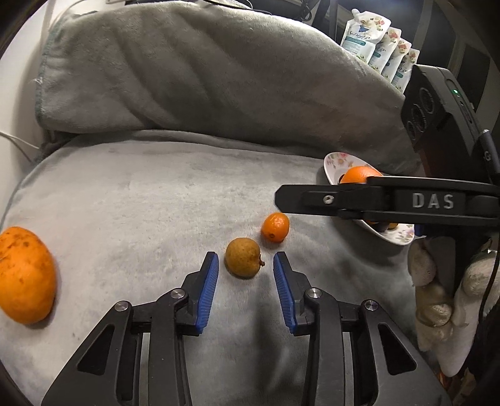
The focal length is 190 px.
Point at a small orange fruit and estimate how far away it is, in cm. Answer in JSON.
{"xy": [275, 229], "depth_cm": 16.1}
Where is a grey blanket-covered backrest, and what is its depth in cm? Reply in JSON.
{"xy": [247, 75], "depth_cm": 18.5}
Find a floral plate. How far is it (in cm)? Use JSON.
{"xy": [337, 162], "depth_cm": 26.9}
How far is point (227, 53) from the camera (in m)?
0.161
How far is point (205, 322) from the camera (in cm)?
7.0
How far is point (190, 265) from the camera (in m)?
0.136
